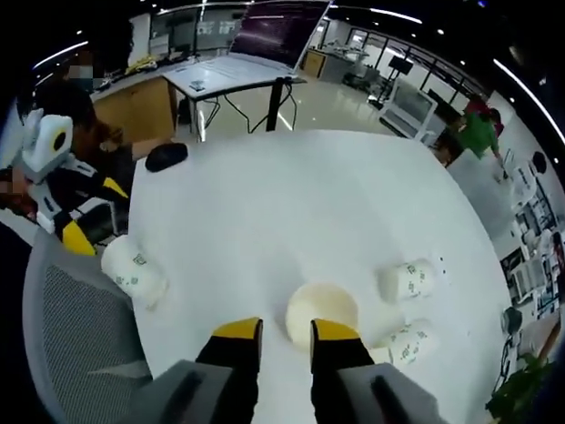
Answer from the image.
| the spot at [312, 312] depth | 151 millimetres |
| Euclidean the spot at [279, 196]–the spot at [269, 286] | 168 millimetres |
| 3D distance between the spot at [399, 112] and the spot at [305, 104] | 1534 millimetres |
